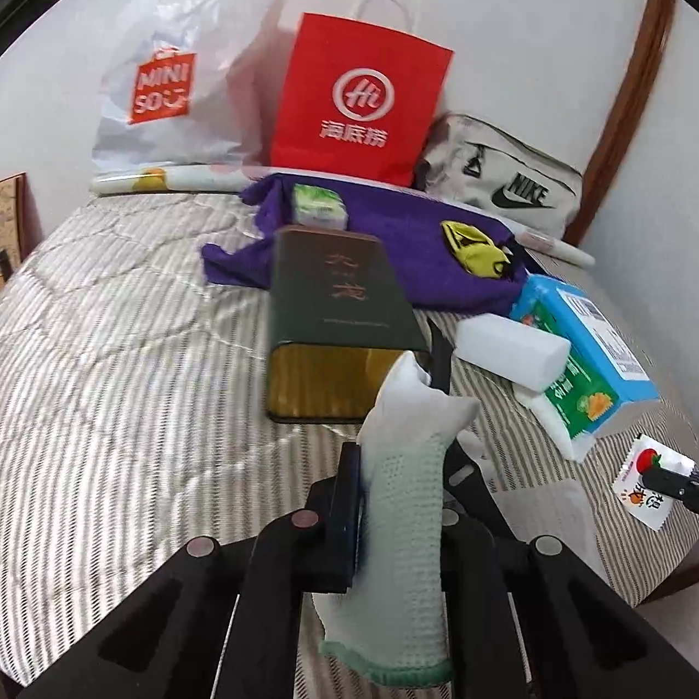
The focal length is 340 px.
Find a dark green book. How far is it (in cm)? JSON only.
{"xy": [342, 314], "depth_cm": 16.0}
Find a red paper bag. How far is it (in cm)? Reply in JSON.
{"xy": [363, 85], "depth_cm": 35.0}
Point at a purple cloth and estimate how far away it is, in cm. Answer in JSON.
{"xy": [402, 219], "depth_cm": 41.4}
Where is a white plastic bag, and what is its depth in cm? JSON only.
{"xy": [195, 110], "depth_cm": 27.8}
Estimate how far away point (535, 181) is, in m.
0.48
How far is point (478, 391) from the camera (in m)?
0.24
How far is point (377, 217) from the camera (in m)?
0.40
